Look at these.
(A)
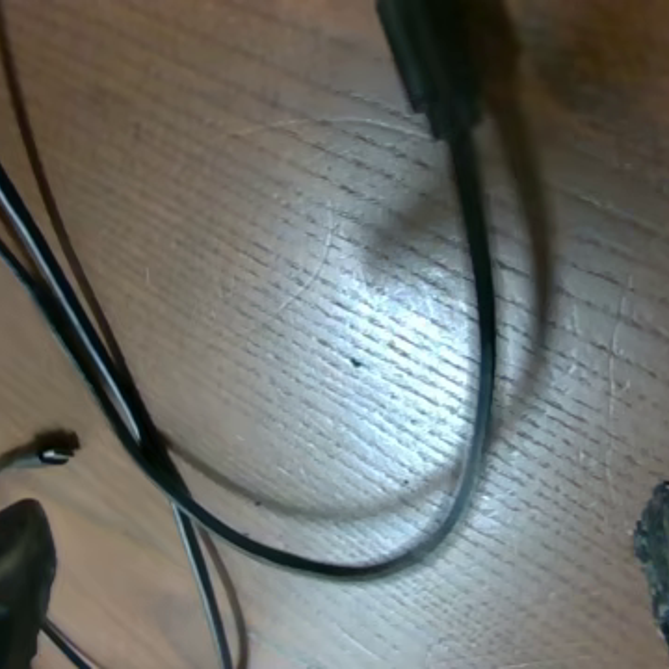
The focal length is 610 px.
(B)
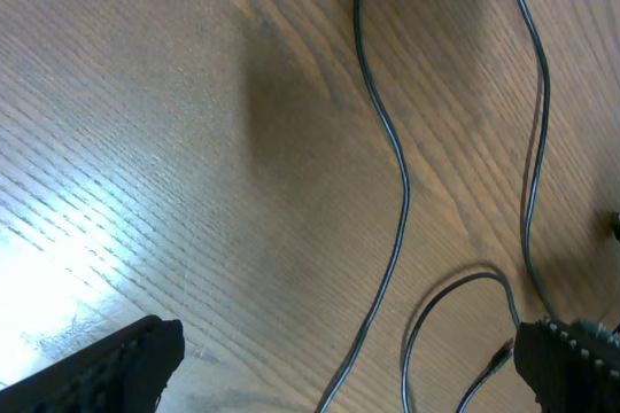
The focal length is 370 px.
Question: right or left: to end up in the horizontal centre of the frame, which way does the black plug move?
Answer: left

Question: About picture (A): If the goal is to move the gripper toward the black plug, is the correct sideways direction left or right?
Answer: right

